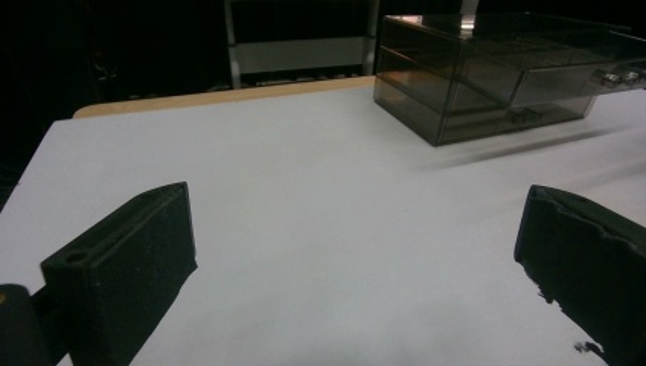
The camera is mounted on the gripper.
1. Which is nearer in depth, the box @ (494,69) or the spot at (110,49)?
box @ (494,69)
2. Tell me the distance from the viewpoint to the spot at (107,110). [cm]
44.4
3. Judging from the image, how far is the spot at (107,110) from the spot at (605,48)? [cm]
59.5
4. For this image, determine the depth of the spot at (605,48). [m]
0.338
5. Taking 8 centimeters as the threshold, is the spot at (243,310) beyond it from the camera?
Yes.
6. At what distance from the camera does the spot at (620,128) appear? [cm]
39.6
